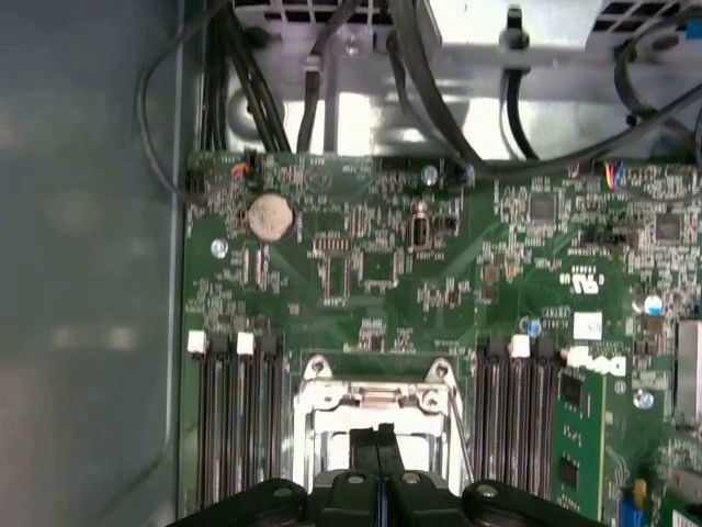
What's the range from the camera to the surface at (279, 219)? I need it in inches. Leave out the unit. 7.5
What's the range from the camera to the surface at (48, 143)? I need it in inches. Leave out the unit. 4.4
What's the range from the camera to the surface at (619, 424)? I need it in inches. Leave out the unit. 7.7
